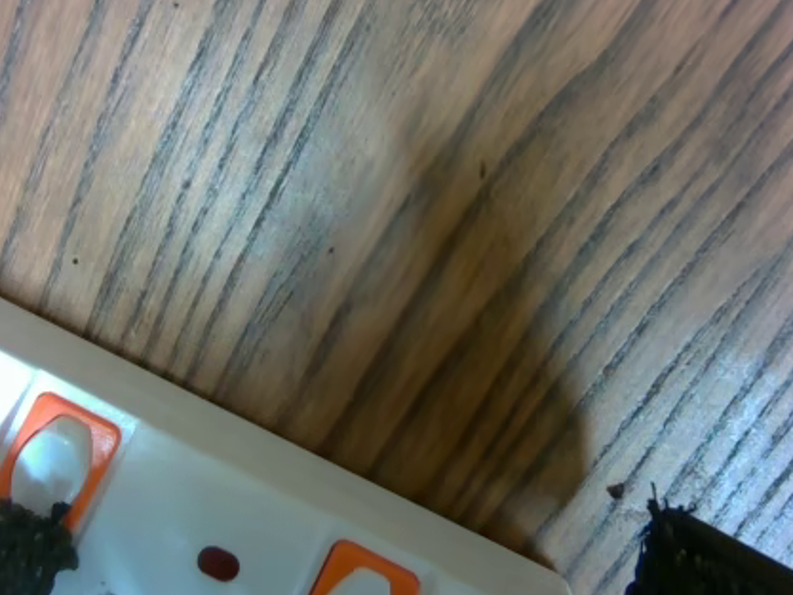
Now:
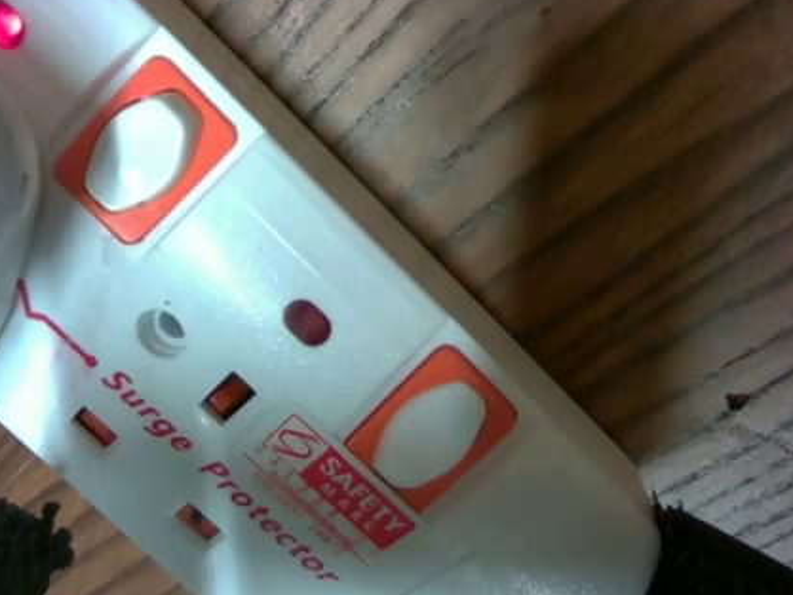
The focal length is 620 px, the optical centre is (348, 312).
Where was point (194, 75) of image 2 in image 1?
[75, 397]
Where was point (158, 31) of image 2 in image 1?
[39, 373]
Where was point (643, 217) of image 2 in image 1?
[470, 373]
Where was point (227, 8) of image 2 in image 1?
[97, 320]
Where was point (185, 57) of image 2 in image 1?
[64, 386]
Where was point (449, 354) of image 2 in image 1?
[344, 547]
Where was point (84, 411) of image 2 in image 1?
out of view
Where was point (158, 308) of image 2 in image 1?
[100, 591]
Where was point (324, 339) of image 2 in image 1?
[236, 572]
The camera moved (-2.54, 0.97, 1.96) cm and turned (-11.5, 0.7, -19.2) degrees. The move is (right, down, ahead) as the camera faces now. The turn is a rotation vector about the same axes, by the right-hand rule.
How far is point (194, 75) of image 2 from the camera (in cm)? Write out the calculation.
Match in image 1: (75, 397)
Lens distortion: small
With the camera's turn undone = (75, 397) rotated by (11.5, -0.7, 19.2) degrees = (72, 177)
Disparity in x = 72 − 194 = -122 px
Pixels from centre = 72 − 348 = -276 px
Depth = (focal length × move right − pixels from centre × move ahead) / disparity = (620 × (-2.54) − (-276) × 1.96) / (-122) = (-1574.8 − (-540.96)) / (-122) = -1033.84 / (-122) = 8.5 cm
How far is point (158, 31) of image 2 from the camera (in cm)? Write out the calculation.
Match in image 1: (39, 373)
Lens distortion: small
With the camera's turn undone = (39, 373) rotated by (11.5, -0.7, 19.2) degrees = (42, 141)
Disparity in x = 42 − 158 = -116 px
Pixels from centre = 42 − 348 = -306 px
Depth = (focal length × move right − pixels from centre × move ahead) / disparity = (620 × (-2.54) − (-306) × 1.96) / (-116) = (-1574.8 − (-599.76)) / (-116) = -975.04 / (-116) = 8.4 cm
